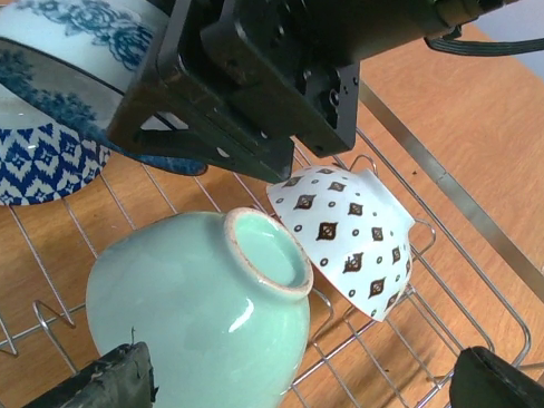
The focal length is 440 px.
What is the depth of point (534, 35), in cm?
70.7
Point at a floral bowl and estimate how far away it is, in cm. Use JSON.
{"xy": [65, 50], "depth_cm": 16.0}
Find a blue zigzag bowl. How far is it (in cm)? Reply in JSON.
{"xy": [10, 156], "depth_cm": 25.7}
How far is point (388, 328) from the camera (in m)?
0.347
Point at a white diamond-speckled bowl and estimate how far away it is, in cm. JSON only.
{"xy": [348, 221], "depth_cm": 24.4}
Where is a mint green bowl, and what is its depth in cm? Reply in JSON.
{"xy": [211, 288], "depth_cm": 18.3}
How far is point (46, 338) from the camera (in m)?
0.265
